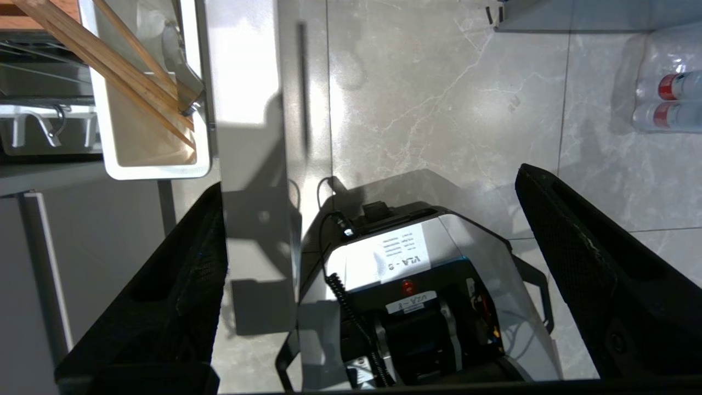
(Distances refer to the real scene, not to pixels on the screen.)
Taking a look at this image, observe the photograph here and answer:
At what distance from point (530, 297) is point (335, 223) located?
43.8 centimetres

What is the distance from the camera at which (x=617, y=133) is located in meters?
0.938

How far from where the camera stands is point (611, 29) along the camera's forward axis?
2.828ft

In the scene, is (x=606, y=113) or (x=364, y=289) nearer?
(x=364, y=289)

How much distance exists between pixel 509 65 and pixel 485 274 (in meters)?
0.529

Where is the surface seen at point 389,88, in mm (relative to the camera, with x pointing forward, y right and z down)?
(862, 100, -275)

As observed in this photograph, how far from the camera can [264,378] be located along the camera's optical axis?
97.7cm

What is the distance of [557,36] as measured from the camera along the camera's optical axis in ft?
2.849

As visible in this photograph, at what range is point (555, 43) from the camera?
0.872 meters

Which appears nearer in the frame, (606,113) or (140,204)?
(140,204)

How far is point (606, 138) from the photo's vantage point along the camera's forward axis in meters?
0.939

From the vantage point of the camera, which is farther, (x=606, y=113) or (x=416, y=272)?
(x=606, y=113)

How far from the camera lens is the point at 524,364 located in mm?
752

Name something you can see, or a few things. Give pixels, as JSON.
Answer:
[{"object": "silver fork", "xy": [181, 93]}]

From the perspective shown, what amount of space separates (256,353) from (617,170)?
110.4cm

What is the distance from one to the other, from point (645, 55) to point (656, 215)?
1.473 ft

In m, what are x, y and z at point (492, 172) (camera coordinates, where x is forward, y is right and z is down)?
(0.931, 0.381, -0.078)

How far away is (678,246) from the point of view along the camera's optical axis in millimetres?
1012
